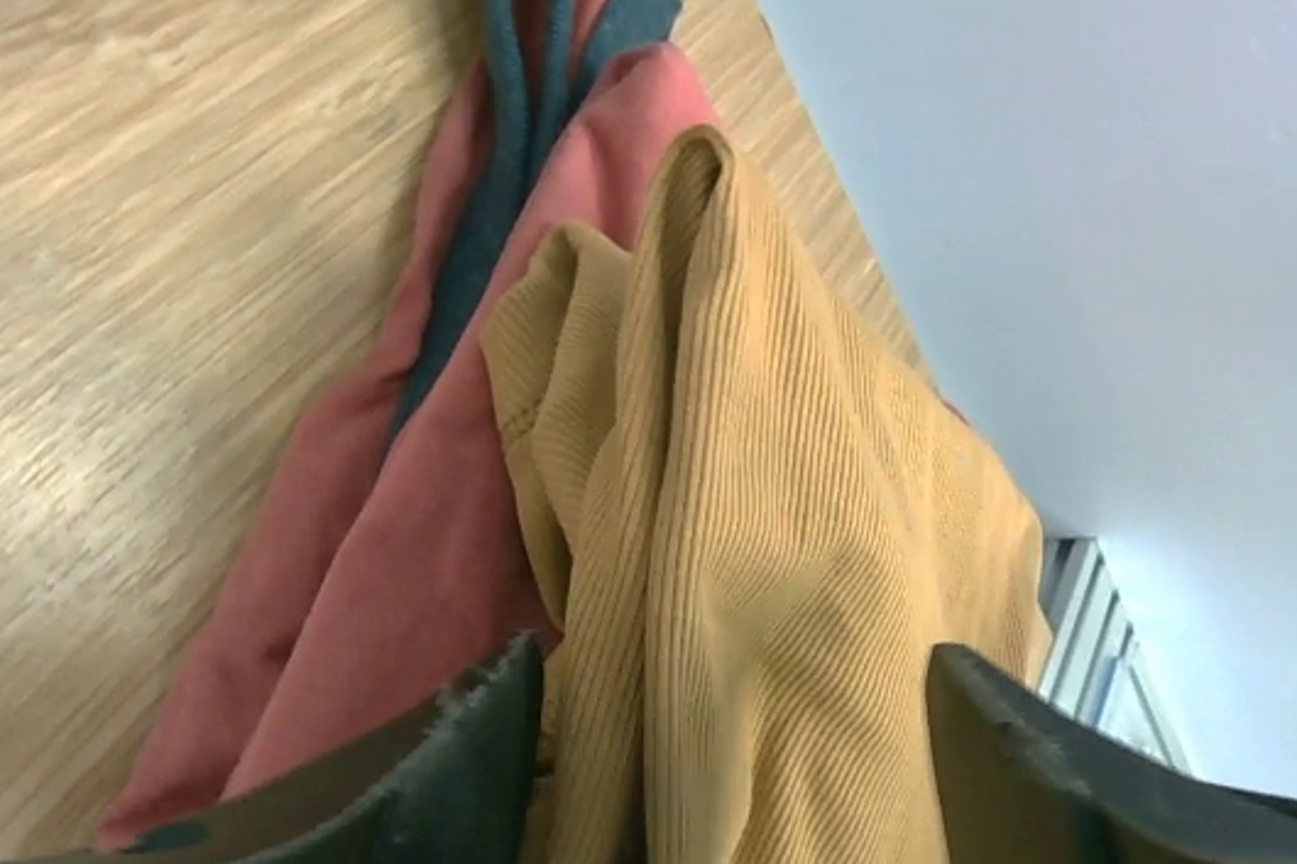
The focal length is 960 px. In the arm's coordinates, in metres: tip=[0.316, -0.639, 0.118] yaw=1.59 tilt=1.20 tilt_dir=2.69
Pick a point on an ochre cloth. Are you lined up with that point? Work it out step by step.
Ochre cloth: at (757, 507)
Spot straight below the gripper: (741, 654)
Gap right in the image ~ -0.002 m
Gap up in the image ~ 0.023 m
Image right, in the arm's axes = (cos(yaw), sin(yaw)) = (cos(1.59), sin(1.59)) = (-0.019, 1.000)
Image up, in the arm's axes = (-sin(yaw), cos(yaw)) = (-1.000, -0.019)
Move = gap right * image right + gap up * image up = -0.002 * (-0.019, 1.000) + 0.023 * (-1.000, -0.019) = (-0.023, -0.002) m
Target = tip + move = (0.316, -0.639) + (-0.023, -0.002) = (0.293, -0.641) m
Distance to move = sqrt((-0.023)**2 + (-0.002)**2) = 0.023 m
Lined up (within 0.02 m)? 0.023 >= 0.02, so no
